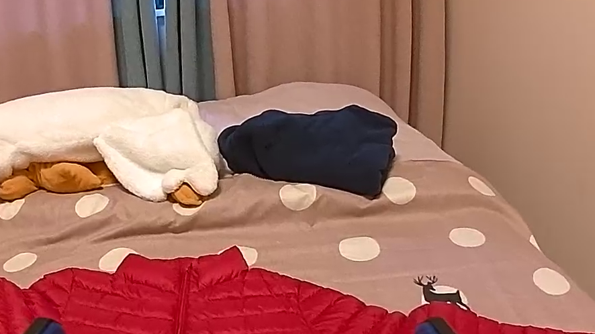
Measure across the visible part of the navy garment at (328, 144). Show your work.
Actual size ≈ 31.7 cm
Edges: (230, 127), (393, 156)
Size in the image = √((393 - 230)² + (156 - 127)²) = 166 px
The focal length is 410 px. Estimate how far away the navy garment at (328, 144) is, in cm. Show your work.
Depth = focal length × actual size / size in the image = 410 × 31.7 / 166 = 78.3 cm
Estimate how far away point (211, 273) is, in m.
0.560
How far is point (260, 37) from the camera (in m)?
1.376
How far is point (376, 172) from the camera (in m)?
0.713
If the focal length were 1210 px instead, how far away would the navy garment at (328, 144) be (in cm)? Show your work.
Depth = focal length × actual size / size in the image = 1210 × 31.7 / 166 = 231.1 cm
